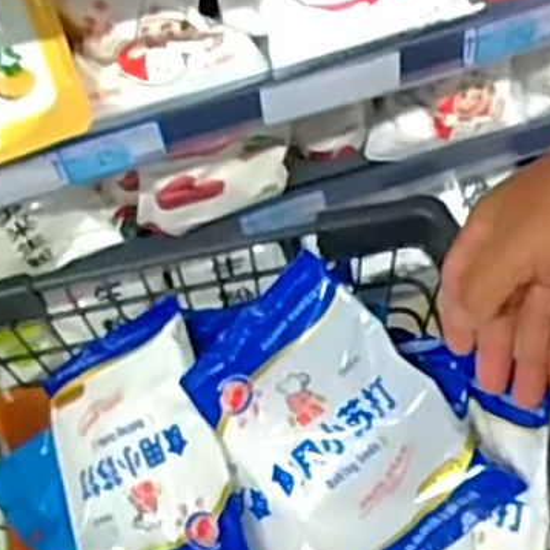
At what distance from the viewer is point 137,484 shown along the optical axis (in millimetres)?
618

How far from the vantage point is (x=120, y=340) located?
0.644 metres

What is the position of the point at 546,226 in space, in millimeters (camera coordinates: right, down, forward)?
(123, -22, 429)

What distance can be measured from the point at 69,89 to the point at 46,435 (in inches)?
9.61

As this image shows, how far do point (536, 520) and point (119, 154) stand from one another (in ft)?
1.221

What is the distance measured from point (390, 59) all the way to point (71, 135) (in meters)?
0.231

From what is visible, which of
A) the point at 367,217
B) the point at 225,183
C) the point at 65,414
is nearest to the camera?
the point at 367,217

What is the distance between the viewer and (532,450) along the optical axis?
52.4 cm

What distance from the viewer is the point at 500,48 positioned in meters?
0.707

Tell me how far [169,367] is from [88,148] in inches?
6.60

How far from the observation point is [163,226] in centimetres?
83.6

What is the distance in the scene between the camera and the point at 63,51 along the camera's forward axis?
0.596 meters

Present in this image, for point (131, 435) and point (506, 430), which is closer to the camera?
point (506, 430)

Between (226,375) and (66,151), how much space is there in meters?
0.200

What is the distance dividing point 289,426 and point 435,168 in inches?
17.59

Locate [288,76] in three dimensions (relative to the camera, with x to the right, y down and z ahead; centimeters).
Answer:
(0.9, -13.7, 66.0)

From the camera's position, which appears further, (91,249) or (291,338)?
(91,249)

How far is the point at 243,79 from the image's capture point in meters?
0.653

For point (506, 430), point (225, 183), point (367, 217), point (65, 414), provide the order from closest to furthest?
point (506, 430) < point (367, 217) < point (65, 414) < point (225, 183)

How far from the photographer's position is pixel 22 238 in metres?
0.778

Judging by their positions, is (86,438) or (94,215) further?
(94,215)

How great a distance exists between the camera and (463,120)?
0.849 metres

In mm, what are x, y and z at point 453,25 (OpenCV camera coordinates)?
(126, -175, 671)
